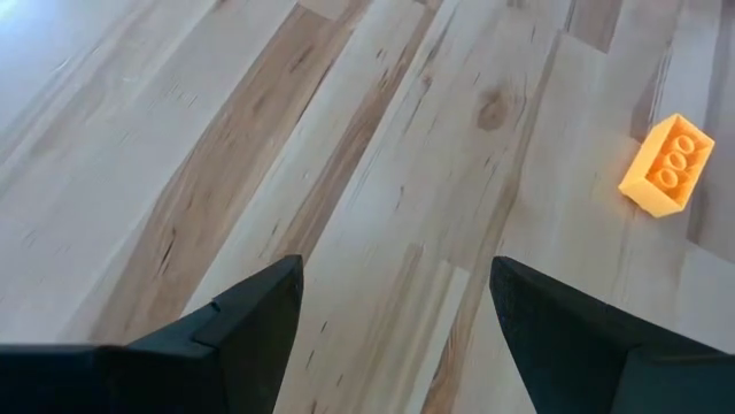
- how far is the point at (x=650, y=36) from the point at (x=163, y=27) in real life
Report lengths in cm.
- Estimated: 36.9 centimeters.
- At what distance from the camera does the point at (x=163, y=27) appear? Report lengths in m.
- I'd estimate 0.231 meters.
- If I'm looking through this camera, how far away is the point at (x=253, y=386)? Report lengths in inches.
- Roughly 2.7 inches from the viewpoint.
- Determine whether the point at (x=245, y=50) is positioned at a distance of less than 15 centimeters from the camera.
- no
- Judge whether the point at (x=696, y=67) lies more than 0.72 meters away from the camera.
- no
